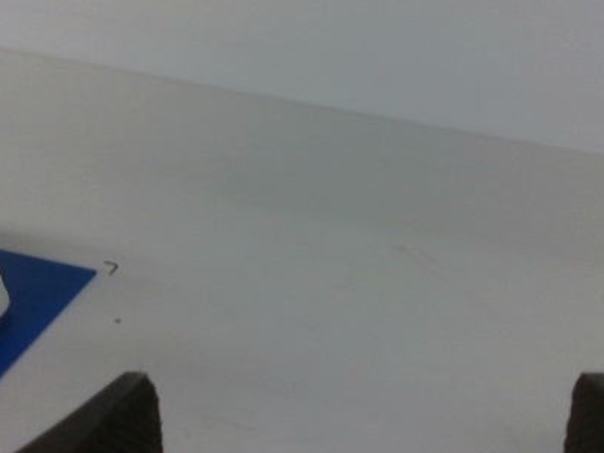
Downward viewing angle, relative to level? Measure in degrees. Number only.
31
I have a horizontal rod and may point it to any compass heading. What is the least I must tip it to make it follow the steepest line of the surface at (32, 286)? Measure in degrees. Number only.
1
